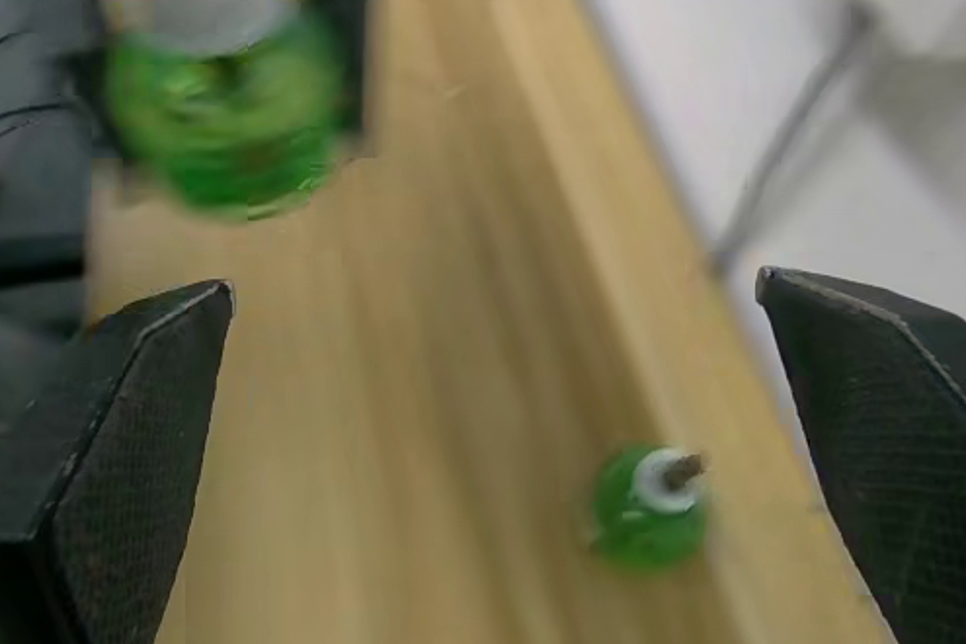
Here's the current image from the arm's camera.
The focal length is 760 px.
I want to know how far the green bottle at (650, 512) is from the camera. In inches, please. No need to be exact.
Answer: The green bottle at (650, 512) has a depth from the camera of 11 in.
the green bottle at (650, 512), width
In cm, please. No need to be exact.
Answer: The width of the green bottle at (650, 512) is 4 cm.
